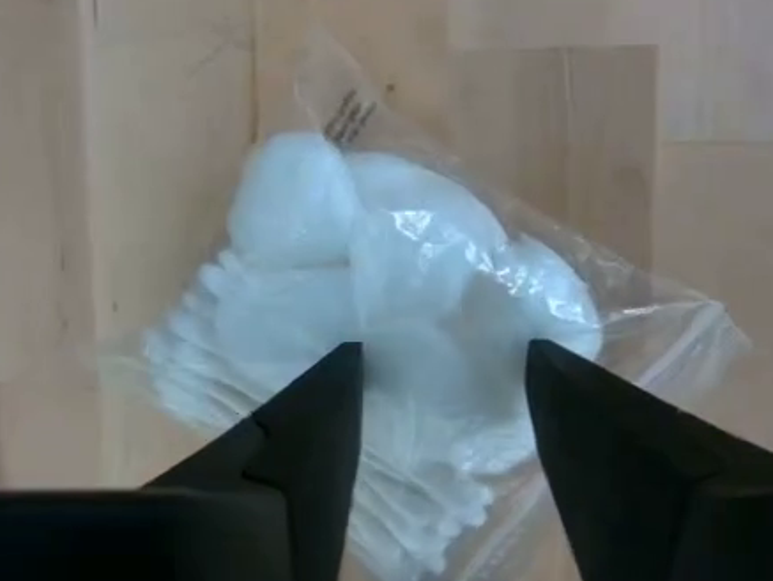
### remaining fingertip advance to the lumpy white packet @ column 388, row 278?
0.5 cm

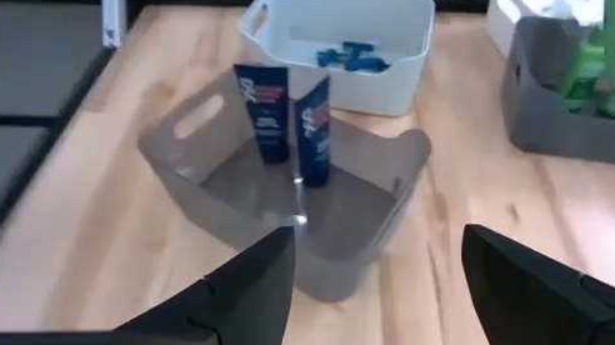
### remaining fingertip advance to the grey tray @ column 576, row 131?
28.2 cm

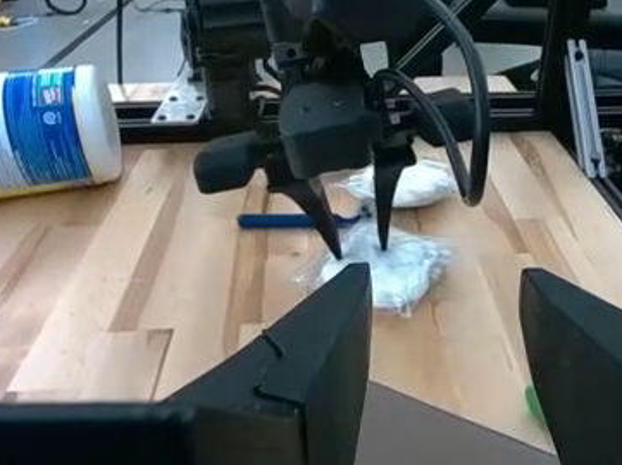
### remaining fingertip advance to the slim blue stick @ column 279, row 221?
33.9 cm

